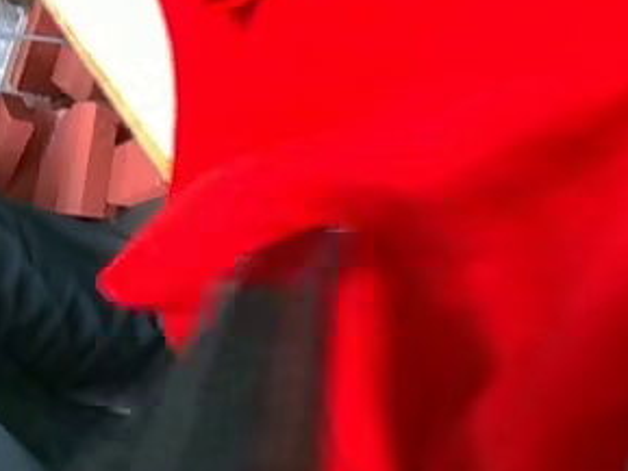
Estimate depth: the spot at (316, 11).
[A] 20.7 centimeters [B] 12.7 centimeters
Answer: B
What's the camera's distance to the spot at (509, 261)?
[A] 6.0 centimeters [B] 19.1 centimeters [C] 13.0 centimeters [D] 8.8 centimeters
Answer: D
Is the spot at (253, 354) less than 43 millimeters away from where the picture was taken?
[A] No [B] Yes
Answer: A
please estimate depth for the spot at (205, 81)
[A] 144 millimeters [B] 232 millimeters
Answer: A
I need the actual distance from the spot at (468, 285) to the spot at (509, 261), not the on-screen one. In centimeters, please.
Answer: 0.6 centimeters
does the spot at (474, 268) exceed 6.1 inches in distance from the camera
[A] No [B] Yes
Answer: A
